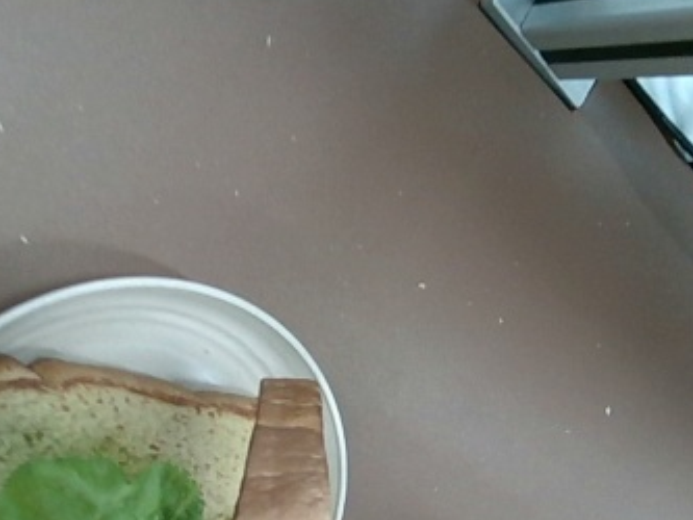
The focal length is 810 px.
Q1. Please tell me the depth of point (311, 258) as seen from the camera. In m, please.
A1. 0.364 m or so.

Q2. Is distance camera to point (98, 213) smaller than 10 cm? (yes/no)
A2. No.

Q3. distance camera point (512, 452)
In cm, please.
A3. 46.0 cm.

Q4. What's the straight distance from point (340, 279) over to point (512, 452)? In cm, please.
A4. Looks like 16.6 cm.

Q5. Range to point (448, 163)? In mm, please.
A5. The depth is 398 mm.

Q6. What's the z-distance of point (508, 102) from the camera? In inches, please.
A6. Its depth is about 16.3 in.

